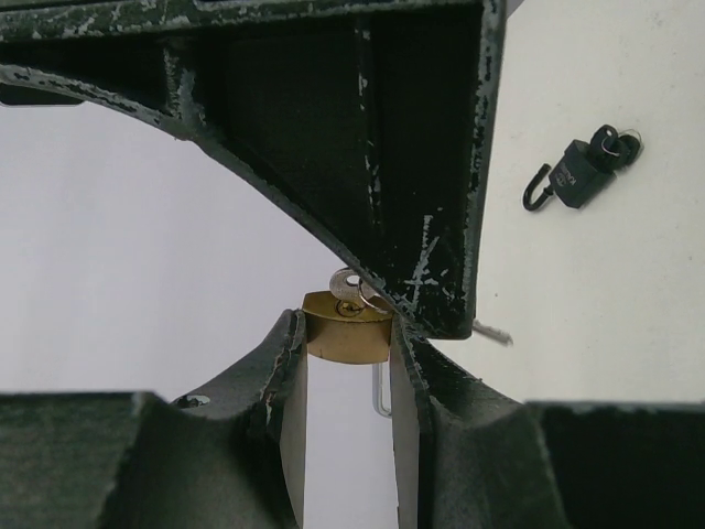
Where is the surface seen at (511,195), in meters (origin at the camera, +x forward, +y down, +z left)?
(0.558, -0.095, -0.206)

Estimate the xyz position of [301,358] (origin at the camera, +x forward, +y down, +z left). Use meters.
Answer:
(0.099, 0.021, 0.012)

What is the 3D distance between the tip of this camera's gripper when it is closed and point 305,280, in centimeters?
56.2

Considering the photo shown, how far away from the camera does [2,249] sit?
571 mm

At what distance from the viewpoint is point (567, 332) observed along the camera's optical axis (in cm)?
44.8

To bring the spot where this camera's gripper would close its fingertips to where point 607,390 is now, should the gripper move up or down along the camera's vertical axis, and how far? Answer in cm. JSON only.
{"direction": "down", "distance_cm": 9.5}

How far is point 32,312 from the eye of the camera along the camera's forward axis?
56.4 centimetres

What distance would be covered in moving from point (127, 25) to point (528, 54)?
605mm

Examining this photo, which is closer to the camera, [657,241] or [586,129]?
[657,241]

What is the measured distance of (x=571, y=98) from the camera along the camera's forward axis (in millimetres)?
485

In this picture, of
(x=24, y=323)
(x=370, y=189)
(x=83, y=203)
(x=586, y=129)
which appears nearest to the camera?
(x=370, y=189)

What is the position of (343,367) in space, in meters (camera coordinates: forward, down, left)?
(0.691, 0.157, 0.016)

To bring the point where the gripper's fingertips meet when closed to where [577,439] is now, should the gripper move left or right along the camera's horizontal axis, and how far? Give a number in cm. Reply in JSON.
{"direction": "right", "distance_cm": 1.6}

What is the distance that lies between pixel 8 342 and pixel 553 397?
661 mm

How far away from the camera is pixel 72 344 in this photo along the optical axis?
0.570 m

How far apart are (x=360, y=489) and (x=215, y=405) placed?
661mm

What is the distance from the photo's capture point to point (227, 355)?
24.99 inches

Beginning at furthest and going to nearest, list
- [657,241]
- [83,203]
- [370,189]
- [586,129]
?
[83,203], [586,129], [657,241], [370,189]

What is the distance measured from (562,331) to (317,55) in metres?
0.447

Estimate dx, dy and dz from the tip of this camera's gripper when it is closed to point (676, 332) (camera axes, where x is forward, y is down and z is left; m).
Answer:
(0.198, 0.034, -0.264)

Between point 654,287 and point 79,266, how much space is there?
68.1cm

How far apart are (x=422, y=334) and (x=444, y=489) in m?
0.055

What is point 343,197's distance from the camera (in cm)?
9.9

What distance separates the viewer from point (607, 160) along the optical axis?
0.409 meters

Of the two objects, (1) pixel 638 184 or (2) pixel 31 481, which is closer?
(2) pixel 31 481

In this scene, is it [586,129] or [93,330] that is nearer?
[586,129]

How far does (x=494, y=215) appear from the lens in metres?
0.587
